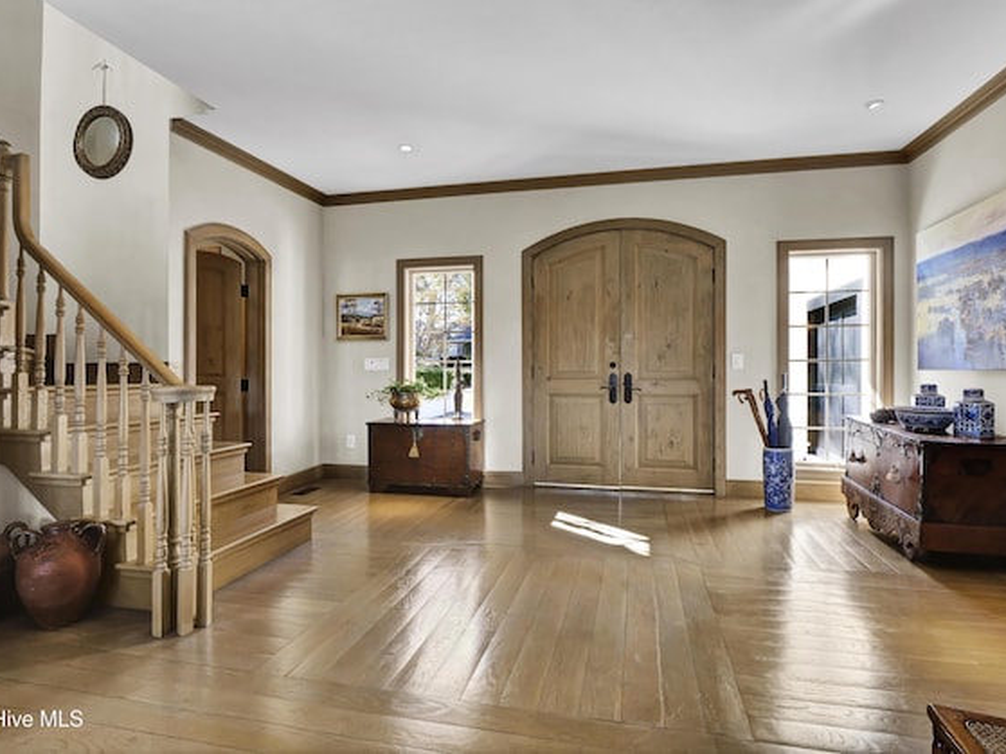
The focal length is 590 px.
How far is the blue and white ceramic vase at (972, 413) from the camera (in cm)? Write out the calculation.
Endpoints: (974, 388), (974, 438)
Actual size ≈ 29.6 cm
Size in pixels = 438 - 388 = 50 px
Distance from the camera = focal length * actual size / size in pixels = 590 * 29.6 / 50 = 349.3 cm
